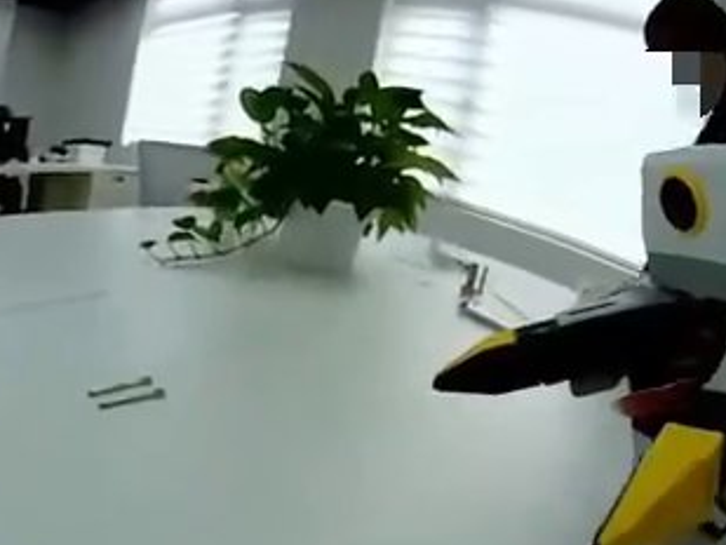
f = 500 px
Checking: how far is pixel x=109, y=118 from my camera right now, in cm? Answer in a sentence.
In camera coordinates, pixel x=109, y=118 has a depth of 405.2 cm.
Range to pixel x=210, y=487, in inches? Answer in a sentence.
The distance from the camera to pixel x=210, y=487 is 9.7 in.
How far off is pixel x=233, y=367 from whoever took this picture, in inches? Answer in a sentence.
The camera is separated from pixel x=233, y=367 by 16.0 in.
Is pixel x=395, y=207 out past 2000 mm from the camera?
nope
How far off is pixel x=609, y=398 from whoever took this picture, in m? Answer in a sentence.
The camera is separated from pixel x=609, y=398 by 0.624 m.
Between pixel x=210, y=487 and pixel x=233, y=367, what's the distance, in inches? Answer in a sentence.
Between pixel x=210, y=487 and pixel x=233, y=367, the distance is 6.5 in.
